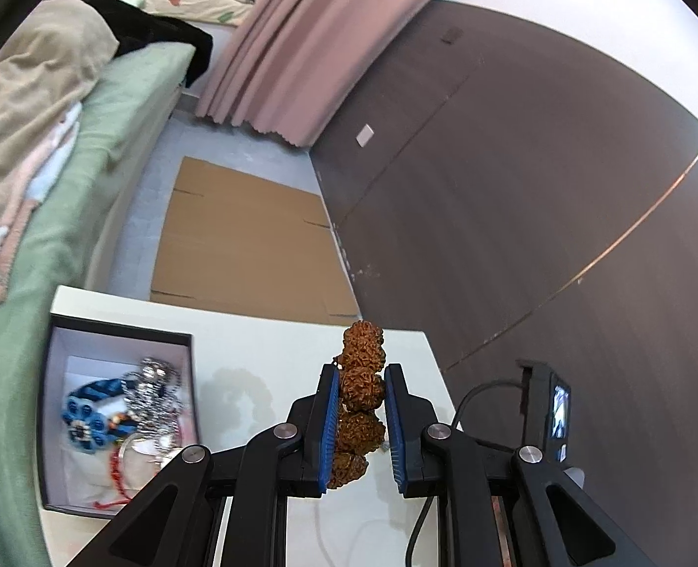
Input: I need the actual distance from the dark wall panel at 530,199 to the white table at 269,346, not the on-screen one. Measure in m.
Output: 0.691 meters
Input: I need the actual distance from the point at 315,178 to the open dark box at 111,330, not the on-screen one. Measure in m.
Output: 1.489 meters
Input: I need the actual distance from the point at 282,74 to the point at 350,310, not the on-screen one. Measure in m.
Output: 1.151 meters
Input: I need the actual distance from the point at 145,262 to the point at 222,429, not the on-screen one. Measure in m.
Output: 0.703 meters
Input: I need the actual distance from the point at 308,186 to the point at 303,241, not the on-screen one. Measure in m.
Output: 0.427 meters
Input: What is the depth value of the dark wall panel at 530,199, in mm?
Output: 635 millimeters
